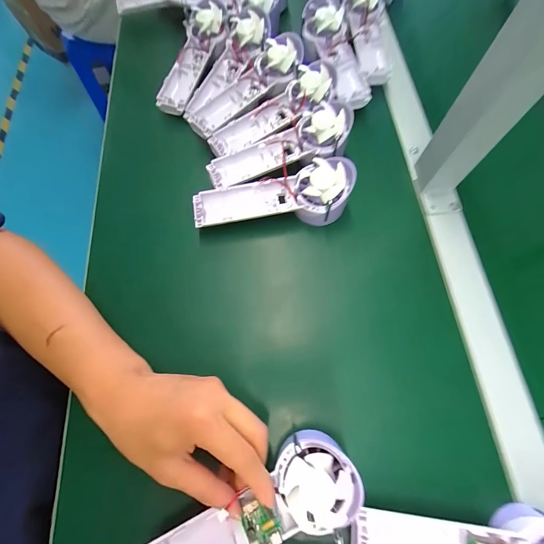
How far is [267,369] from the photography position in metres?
0.55

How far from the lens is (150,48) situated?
452 mm

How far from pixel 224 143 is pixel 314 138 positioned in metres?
0.11

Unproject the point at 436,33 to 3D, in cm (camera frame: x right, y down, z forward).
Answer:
(48.7, -70.7, 82.0)

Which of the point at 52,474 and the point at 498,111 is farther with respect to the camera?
the point at 52,474

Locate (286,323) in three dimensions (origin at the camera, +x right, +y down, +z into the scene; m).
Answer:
(0.027, 0.097, 0.528)

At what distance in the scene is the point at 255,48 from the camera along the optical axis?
0.38 metres

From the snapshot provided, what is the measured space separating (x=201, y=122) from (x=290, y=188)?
0.449 feet

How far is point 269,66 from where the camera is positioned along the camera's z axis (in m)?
0.37

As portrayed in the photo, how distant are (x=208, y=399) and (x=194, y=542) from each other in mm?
124

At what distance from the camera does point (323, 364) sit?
52.9 cm

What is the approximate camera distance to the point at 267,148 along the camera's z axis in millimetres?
324

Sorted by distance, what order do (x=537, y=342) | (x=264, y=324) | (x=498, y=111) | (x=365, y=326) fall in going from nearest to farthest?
1. (x=498, y=111)
2. (x=365, y=326)
3. (x=264, y=324)
4. (x=537, y=342)

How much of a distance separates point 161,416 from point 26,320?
0.16m

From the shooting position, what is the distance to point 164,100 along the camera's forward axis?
1.192ft

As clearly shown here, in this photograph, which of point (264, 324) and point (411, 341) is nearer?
point (411, 341)

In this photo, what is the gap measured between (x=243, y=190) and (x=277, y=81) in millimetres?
169

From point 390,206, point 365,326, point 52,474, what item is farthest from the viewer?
point 365,326

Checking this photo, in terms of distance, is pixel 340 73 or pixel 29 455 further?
pixel 340 73

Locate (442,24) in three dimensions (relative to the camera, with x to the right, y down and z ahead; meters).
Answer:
(0.489, -0.711, 0.794)

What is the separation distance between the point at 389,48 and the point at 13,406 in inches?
23.53

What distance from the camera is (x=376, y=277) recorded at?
0.44m

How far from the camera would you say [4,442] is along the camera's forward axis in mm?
244
